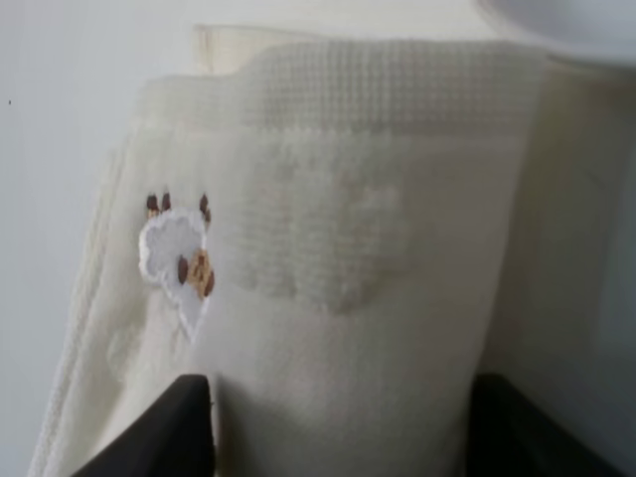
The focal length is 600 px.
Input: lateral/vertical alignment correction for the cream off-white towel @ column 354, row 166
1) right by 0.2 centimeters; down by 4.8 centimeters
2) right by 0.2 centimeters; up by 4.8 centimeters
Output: 2
